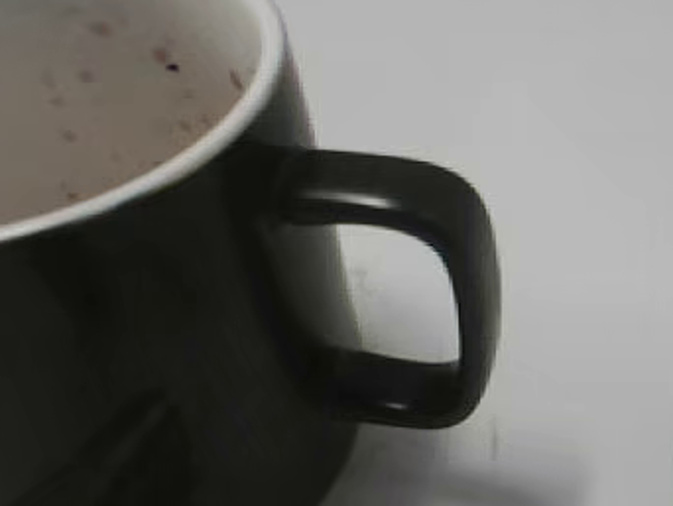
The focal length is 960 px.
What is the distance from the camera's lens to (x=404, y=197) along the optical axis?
0.460ft

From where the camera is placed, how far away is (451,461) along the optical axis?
0.634 feet

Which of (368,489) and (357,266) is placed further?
(357,266)

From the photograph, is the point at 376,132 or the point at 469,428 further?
the point at 376,132

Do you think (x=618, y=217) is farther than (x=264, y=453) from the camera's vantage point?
Yes

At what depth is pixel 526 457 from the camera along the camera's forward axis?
19.1 cm

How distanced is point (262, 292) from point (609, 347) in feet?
0.31

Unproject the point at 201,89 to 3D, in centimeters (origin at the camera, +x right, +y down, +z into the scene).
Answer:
(-2.5, -3.1, 18.9)

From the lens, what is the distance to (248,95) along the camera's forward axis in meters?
0.14

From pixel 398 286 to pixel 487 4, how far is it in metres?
0.13

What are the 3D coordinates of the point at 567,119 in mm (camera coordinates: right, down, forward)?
(66, -39, 272)

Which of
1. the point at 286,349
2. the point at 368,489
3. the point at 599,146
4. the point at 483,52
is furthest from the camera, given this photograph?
the point at 483,52

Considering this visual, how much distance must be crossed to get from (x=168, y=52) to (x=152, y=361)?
0.07 metres

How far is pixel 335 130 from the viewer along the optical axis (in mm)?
278

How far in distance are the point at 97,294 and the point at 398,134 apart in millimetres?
158

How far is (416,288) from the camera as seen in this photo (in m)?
0.23

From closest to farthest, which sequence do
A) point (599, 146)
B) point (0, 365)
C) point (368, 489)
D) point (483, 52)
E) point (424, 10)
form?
point (0, 365) < point (368, 489) < point (599, 146) < point (483, 52) < point (424, 10)

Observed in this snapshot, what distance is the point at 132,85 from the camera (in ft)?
0.64

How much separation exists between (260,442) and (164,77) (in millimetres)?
74

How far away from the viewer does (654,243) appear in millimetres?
231

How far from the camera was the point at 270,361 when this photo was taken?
0.15 m

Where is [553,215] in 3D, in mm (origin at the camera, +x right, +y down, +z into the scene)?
(56, -10, 243)

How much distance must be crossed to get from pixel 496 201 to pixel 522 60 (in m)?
0.07
